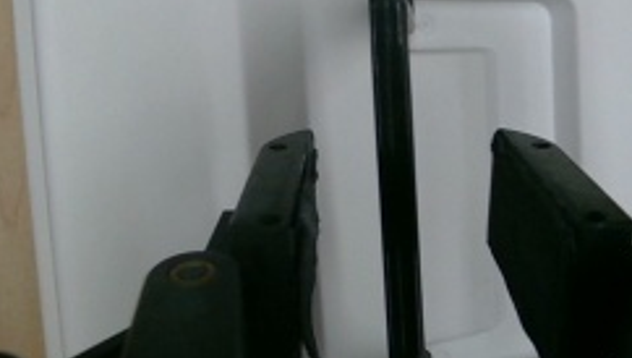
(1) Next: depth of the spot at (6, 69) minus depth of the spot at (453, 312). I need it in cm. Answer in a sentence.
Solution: The camera's distance to the spot at (6, 69) is greater than its distance to the spot at (453, 312) by 8.8 cm.
